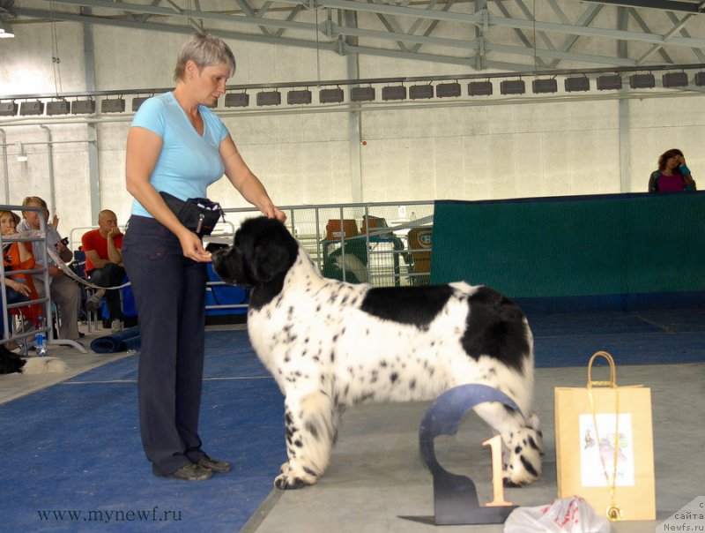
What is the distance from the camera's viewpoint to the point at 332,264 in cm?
1054

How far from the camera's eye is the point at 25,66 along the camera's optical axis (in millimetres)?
20562

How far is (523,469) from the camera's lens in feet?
10.1

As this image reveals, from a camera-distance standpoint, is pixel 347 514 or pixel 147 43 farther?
pixel 147 43

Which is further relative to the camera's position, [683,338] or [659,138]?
[659,138]

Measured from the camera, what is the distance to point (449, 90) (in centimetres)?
1745

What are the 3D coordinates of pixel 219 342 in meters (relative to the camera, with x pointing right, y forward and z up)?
(-1.45, 8.37, -0.83)

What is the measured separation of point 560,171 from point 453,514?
58.8ft

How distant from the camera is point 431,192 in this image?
19922 mm

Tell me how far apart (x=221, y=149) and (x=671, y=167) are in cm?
791

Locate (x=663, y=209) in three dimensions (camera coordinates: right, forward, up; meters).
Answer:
(3.71, 9.17, 0.68)

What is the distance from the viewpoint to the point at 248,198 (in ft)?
12.2

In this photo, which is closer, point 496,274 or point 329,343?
point 329,343

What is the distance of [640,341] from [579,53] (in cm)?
1371

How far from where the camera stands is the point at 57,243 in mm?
9188

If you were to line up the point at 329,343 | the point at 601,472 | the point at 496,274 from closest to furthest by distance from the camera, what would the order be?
the point at 601,472, the point at 329,343, the point at 496,274

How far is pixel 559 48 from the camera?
62.8 ft

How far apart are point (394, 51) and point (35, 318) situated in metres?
13.4

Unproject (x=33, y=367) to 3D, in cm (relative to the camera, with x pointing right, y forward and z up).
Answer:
(-277, 667, -88)

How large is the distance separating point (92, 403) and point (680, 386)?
12.8 feet

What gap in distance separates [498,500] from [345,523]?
0.56m

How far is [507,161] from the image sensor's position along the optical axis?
64.7ft

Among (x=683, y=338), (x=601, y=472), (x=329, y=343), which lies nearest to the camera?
(x=601, y=472)
